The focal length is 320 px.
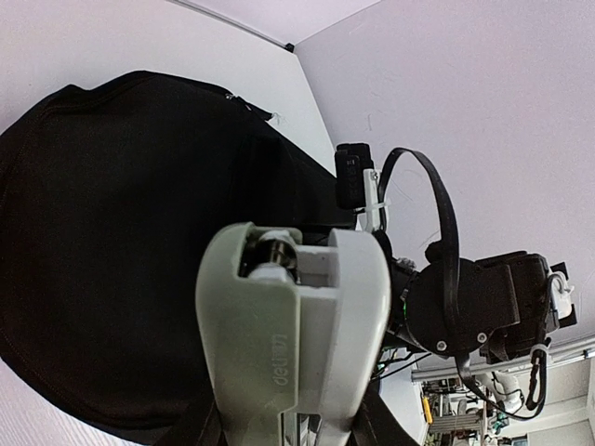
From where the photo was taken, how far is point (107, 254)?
0.601ft

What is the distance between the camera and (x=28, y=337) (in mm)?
124

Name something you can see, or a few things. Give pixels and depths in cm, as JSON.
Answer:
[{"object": "stapler", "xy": [280, 317], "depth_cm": 6.0}, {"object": "bag", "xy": [112, 242], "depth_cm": 18.8}]

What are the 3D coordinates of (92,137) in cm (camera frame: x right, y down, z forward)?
(-13.2, -5.4, 17.9)

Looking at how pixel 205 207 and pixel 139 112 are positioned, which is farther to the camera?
pixel 205 207

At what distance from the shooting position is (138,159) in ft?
0.690

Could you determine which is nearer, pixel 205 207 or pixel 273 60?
pixel 205 207

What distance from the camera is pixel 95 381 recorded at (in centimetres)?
14.7

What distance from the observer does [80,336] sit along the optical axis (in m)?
0.151

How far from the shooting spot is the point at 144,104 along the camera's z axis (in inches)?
8.46

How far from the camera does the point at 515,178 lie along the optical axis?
63.2 centimetres

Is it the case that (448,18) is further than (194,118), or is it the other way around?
(448,18)

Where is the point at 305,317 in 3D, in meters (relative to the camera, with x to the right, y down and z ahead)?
(0.003, 0.020, 0.062)

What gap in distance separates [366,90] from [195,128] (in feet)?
2.102

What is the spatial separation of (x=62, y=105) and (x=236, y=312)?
0.194 meters

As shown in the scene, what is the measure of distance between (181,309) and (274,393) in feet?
0.572

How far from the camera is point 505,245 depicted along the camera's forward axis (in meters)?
0.673

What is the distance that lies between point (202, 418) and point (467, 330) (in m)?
0.171
